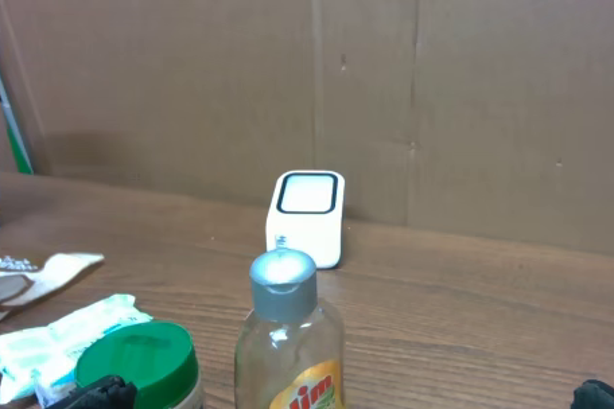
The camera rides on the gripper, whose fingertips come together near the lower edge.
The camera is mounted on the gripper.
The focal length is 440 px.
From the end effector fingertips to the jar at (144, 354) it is 216mm.
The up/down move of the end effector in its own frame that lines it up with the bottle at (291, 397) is 86mm down.
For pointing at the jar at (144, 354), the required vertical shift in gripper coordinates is down.
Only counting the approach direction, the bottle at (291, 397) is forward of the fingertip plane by 88mm.
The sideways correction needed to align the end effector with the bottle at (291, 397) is 35mm left.
